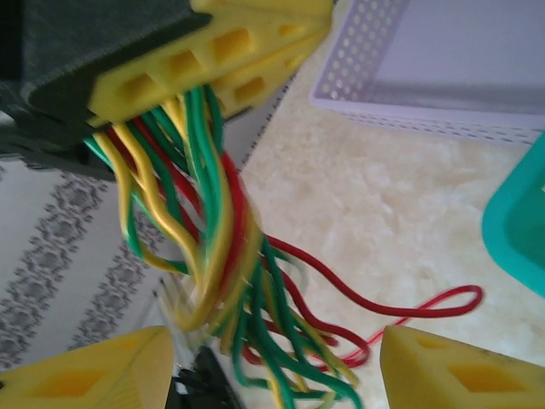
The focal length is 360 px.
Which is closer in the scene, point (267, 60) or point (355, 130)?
point (267, 60)

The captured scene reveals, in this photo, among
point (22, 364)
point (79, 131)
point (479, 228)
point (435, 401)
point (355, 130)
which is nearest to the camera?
point (435, 401)

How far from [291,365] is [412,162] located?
0.33 meters

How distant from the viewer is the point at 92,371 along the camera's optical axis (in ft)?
0.23

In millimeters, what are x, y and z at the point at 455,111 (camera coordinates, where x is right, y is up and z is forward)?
(142, 72, 274)

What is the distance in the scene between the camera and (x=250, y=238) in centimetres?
8.1

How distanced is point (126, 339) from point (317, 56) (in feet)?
1.84

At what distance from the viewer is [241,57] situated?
0.272 ft

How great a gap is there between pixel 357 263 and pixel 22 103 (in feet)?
1.18

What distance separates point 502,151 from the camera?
1.040 ft

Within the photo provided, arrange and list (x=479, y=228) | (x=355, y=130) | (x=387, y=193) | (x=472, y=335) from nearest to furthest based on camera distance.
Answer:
(x=472, y=335), (x=479, y=228), (x=387, y=193), (x=355, y=130)

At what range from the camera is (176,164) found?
0.299 feet

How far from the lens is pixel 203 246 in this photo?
0.268 feet

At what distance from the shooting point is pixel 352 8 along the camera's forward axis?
411mm

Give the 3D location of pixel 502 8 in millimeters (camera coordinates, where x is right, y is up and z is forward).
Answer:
(233, 198, 358)

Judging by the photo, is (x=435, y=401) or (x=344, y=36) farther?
(x=344, y=36)

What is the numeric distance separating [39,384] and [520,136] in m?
0.33

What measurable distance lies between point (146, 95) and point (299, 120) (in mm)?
482

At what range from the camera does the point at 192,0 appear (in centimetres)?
6.5

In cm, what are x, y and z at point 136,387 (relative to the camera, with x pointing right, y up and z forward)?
(-2.8, -3.7, 7.2)

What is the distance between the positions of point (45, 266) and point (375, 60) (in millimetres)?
592

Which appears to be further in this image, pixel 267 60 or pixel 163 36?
pixel 267 60

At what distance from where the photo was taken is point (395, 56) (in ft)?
1.45
